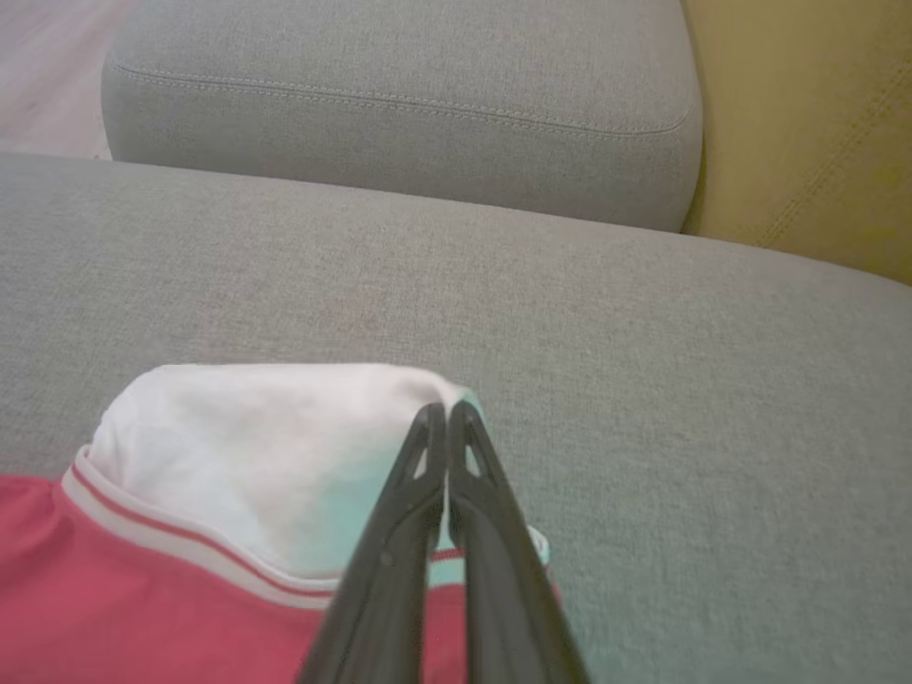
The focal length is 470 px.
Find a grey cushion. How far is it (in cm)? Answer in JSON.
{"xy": [403, 94], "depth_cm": 38.3}
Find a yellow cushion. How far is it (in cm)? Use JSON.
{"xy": [878, 143], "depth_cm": 28.8}
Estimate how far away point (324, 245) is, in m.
0.247
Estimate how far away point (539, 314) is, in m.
0.226
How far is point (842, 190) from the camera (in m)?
0.320
